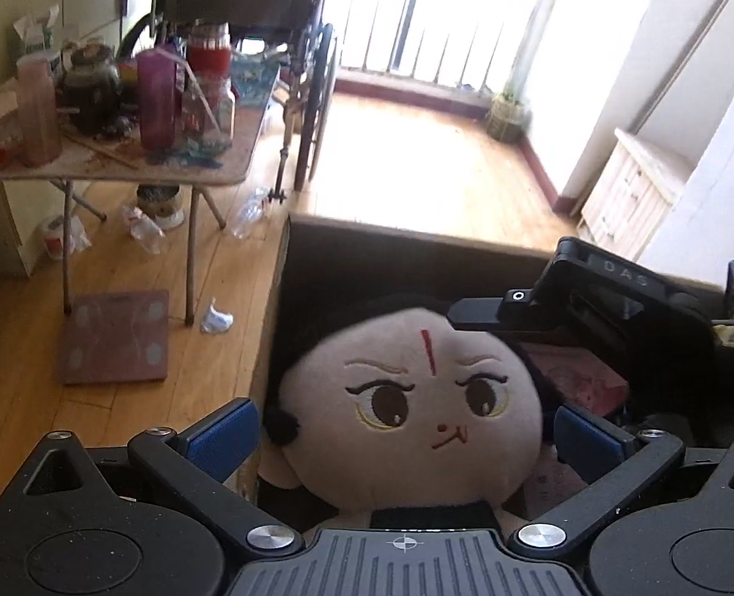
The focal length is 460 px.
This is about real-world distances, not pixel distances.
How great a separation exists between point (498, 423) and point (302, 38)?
3.695 feet

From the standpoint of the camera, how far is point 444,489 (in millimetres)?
201

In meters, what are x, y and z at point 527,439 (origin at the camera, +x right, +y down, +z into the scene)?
(0.083, 0.074, 0.223)

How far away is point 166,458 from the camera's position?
0.084 m

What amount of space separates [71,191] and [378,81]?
139.5cm

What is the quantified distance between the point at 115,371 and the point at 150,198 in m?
0.528

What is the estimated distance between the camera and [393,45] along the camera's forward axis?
5.880 ft

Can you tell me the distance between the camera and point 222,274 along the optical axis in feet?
3.503

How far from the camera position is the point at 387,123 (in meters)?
1.787

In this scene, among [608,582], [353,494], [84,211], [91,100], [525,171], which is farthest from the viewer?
[525,171]

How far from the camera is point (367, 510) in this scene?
19.9 cm

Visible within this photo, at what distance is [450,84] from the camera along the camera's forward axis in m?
1.907

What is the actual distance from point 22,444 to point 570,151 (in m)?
1.797

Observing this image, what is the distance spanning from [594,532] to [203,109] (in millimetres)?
691

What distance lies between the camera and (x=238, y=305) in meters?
1.013

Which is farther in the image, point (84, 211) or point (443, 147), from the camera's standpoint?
point (443, 147)

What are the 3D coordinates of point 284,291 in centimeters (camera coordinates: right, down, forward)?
(-4.8, -0.4, 26.6)

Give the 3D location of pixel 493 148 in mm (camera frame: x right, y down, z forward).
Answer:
(521, -628, 1822)

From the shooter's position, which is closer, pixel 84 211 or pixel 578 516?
pixel 578 516

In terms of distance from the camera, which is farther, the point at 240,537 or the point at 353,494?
the point at 353,494

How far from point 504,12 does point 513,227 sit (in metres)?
1.035

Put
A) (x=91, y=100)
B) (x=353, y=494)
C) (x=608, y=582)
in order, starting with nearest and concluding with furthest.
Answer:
(x=608, y=582), (x=353, y=494), (x=91, y=100)

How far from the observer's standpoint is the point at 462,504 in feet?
0.658
